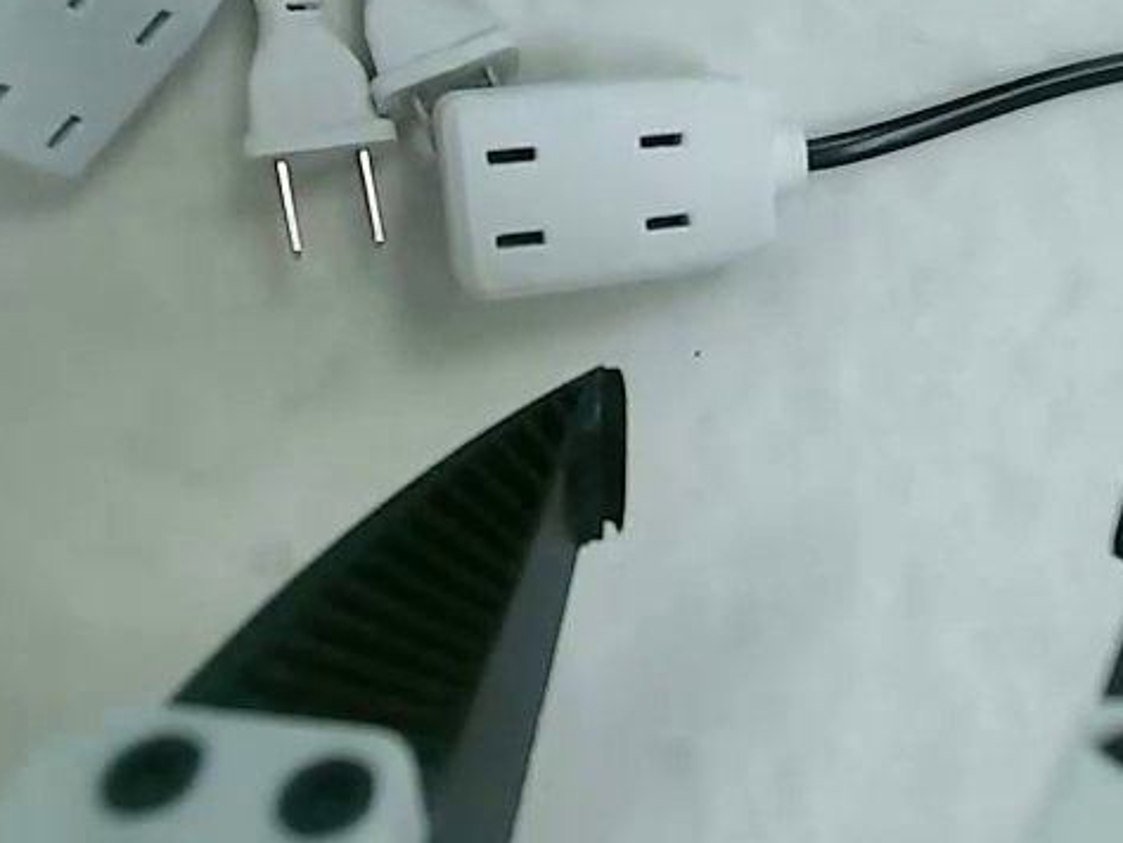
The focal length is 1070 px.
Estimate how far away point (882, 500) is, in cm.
18.4
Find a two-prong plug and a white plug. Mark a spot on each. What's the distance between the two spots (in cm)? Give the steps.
Two-prong plug: pixel (306, 91), depth ≈ 18.0 cm
White plug: pixel (581, 181), depth ≈ 15.6 cm
Difference across the image ≈ 5.2 cm
Depth difference = 18.0 - 15.6 = 2.4 cm
Distance = √(difference across the image² + depth difference²) = √(5.2² + 2.4²) = 5.7 cm
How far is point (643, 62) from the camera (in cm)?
18.3
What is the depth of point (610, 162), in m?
0.157
